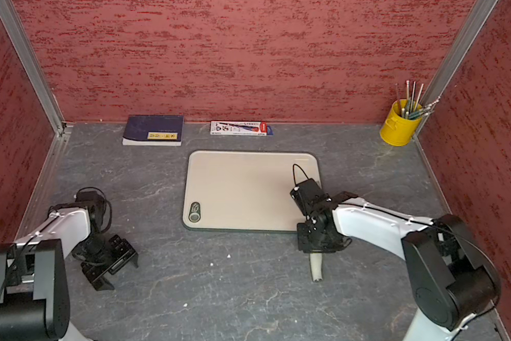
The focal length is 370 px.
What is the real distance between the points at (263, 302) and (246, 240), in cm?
16.2
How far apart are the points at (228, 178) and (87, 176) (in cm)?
41.4
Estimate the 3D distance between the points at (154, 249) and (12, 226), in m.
0.398
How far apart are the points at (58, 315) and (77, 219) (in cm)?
19.6
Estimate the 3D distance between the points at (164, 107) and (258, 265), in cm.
59.4
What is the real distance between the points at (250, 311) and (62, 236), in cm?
48.7
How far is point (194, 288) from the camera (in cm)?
89.2
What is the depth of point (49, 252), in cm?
48.3
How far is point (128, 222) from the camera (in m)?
1.004
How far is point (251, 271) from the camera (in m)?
0.918
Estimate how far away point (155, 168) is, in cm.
112.3
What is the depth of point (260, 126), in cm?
121.1
